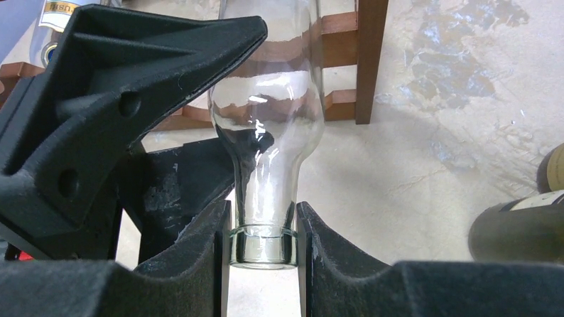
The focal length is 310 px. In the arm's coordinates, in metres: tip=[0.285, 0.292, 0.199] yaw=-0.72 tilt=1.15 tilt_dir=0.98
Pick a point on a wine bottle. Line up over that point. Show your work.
Wine bottle: at (550, 173)
Going straight down, the gripper lands at: (265, 207)
Offset right in the image ~ 0.202 m
Offset up in the image ~ 0.043 m
Image right, in the arm's axes = (cos(yaw), sin(yaw)) = (cos(-0.72), sin(-0.72)) = (0.752, -0.659)
Image up, in the arm's axes = (-sin(yaw), cos(yaw)) = (0.659, 0.752)
Move = offset right * image right + offset up * image up = 0.202 * (0.752, -0.659) + 0.043 * (0.659, 0.752) = (0.180, -0.101) m
Target = tip + move = (0.285, 0.292) + (0.180, -0.101) = (0.465, 0.191) m
Length of the move = sqrt(0.180**2 + (-0.101)**2) = 0.206 m
Already lined up (within 0.02 m)? 0.206 >= 0.02, so no
